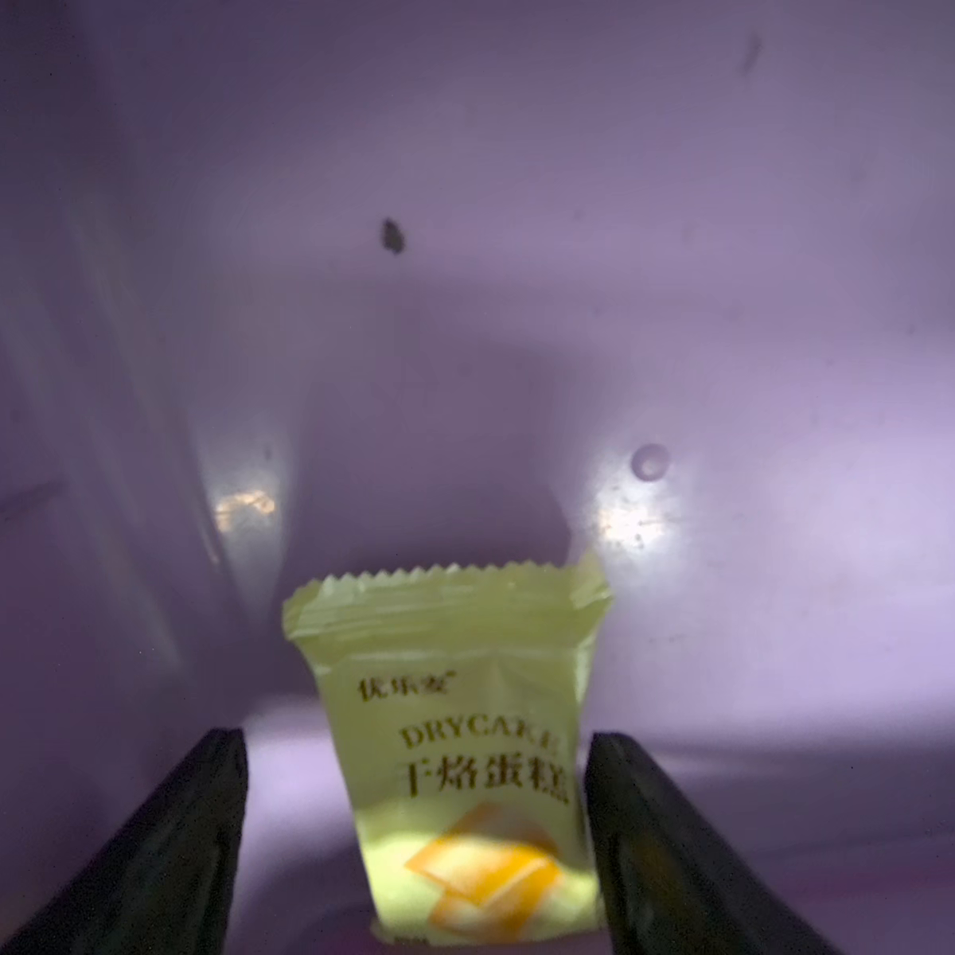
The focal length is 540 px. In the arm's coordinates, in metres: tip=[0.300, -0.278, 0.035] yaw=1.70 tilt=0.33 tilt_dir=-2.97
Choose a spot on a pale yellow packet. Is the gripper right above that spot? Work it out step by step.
Pale yellow packet: pixel (457, 745)
Spot straight below the gripper: (419, 770)
Offset right in the image ≈ 0.007 m
Offset up in the image ≈ 0.006 m
Image right, in the arm's axes = (cos(yaw), sin(yaw)) = (cos(1.70), sin(1.70)) = (-0.129, 0.992)
Image up, in the arm's axes = (-sin(yaw), cos(yaw)) = (-0.992, -0.129)
Move = offset right × image right + offset up × image up = 0.007 × (-0.129, 0.992) + 0.006 × (-0.992, -0.129) = (-0.007, 0.006) m
Target = tip + move = (0.300, -0.278) + (-0.007, 0.006) = (0.293, -0.272) m
Distance to move = √((-0.007)² + 0.006²) = 0.009 m
Lined up (within 0.02 m)? 0.009 < 0.02, so yes
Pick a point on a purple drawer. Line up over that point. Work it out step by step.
Purple drawer: pixel (820, 372)
Spot straight below the gripper: (419, 770)
Offset right in the image ≈ 0.067 m
Offset up in the image ≈ 0.065 m
Image right, in the arm's axes = (cos(yaw), sin(yaw)) = (cos(1.70), sin(1.70)) = (-0.129, 0.992)
Image up, in the arm's axes = (-sin(yaw), cos(yaw)) = (-0.992, -0.129)
Move = offset right × image right + offset up × image up = 0.067 × (-0.129, 0.992) + 0.065 × (-0.992, -0.129) = (-0.073, 0.058) m
Target = tip + move = (0.300, -0.278) + (-0.073, 0.058) = (0.227, -0.220) m
Distance to move = √((-0.073)² + 0.058²) = 0.093 m
Lined up already (within 0.02 m)? 0.093 ≥ 0.02, so no
